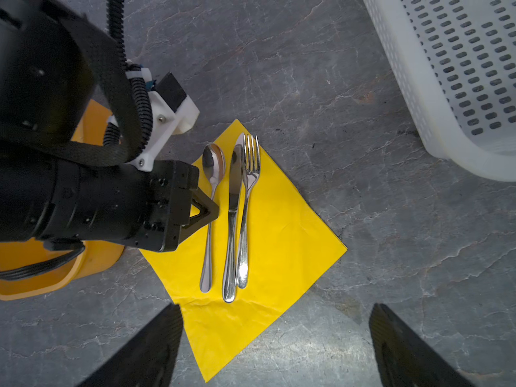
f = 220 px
If this photo were cut into a left photo and a right photo, which one, left or right, would the white perforated basket @ (486,86) mostly fit into?
Right.
Which side edge of the image, left or right, would the white perforated basket @ (486,86) reach if pushed sideways along the longest route out?
Left.
